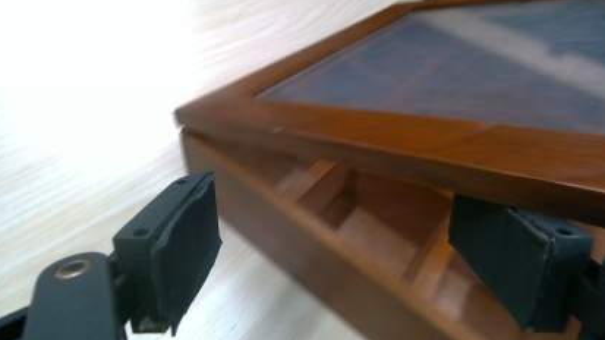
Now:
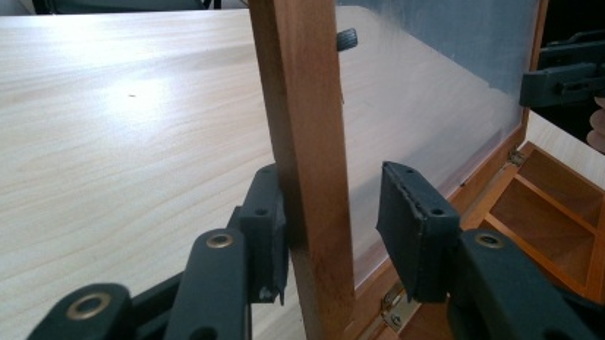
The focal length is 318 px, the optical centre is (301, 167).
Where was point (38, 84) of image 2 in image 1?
out of view
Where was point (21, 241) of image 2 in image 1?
out of view
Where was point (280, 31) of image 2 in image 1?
out of view
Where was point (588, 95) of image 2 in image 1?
out of view
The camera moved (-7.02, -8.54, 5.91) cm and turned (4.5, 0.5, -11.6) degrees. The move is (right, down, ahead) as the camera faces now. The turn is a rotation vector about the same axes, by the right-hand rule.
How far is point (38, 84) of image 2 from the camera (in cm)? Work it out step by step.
Match in image 1: out of view, so can't triangulate
Depth by eye ~ 22.1 cm
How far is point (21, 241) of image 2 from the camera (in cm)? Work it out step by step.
Match in image 1: out of view, so can't triangulate
Depth by eye ~ 15.0 cm
